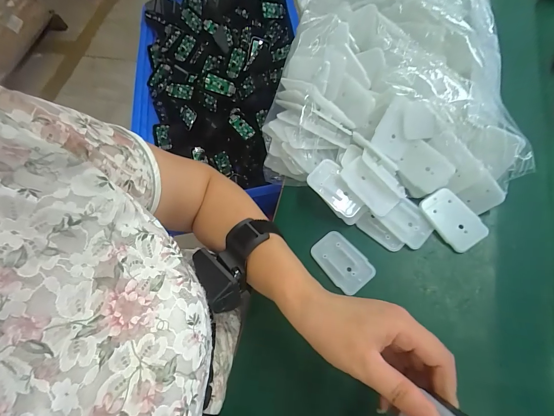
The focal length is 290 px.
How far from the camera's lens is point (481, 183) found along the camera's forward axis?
0.315 metres

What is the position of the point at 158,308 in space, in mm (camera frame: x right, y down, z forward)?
(-79, 67, 192)

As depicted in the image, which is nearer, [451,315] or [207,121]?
[451,315]

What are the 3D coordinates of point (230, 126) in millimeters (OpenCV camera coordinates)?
(-105, -184, 657)

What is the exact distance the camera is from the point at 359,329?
0.669ft

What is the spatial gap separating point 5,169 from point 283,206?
279 mm

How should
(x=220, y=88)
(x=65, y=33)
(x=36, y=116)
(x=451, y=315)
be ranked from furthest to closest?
(x=65, y=33) > (x=220, y=88) > (x=451, y=315) > (x=36, y=116)

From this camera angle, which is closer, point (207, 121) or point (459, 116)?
point (459, 116)

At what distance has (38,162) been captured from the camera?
158mm

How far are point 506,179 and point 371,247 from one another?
15.9cm

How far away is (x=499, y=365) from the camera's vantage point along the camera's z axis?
26.4cm

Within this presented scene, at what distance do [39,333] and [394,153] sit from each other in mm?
350

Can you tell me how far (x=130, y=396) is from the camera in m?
0.171

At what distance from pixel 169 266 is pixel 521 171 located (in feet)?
1.160

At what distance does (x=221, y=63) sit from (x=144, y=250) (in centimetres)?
58.2

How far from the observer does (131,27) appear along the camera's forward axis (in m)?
1.680

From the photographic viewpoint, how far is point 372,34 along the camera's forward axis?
361mm

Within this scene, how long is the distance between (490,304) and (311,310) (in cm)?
20.0

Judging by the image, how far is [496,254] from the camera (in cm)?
30.8

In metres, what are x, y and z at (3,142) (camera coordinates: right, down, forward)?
(-0.137, -0.033, 0.145)

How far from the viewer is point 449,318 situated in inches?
11.51

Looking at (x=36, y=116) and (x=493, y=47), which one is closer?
(x=36, y=116)

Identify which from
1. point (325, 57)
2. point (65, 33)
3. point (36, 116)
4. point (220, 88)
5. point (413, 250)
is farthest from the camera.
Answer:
point (65, 33)
